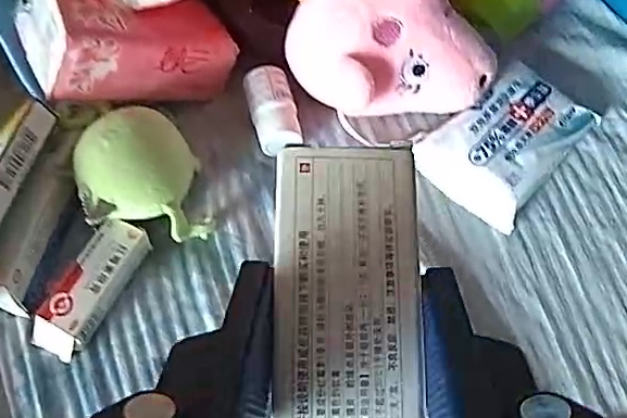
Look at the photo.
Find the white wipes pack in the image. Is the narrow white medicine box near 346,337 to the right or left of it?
left

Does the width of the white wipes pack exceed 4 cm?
Yep

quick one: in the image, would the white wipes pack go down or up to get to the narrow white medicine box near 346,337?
down

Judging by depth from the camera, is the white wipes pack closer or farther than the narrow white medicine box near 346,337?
farther

